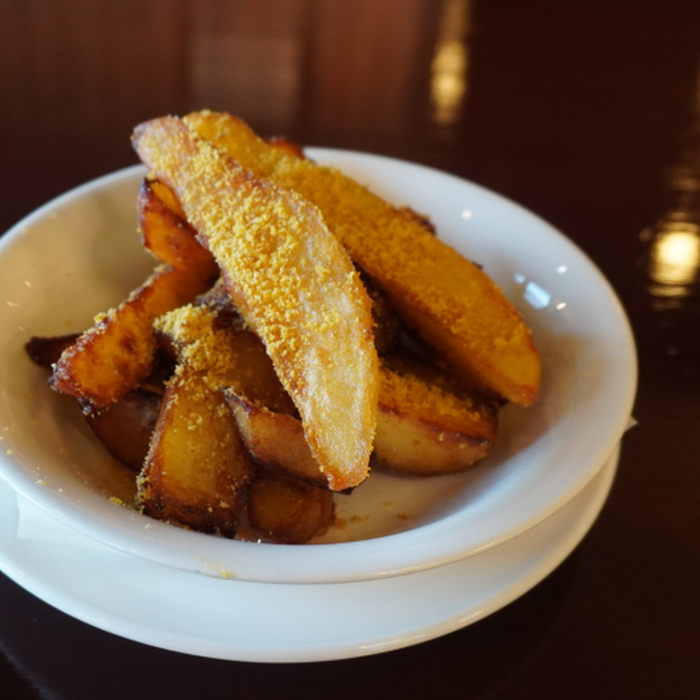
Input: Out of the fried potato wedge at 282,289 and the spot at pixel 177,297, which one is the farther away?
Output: The spot at pixel 177,297
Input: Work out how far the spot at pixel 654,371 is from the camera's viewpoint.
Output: Approximately 0.319 m
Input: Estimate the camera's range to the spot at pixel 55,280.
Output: Approximately 0.287 m
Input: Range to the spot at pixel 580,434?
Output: Approximately 0.242 m
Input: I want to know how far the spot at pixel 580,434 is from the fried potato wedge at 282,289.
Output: Approximately 0.074 m
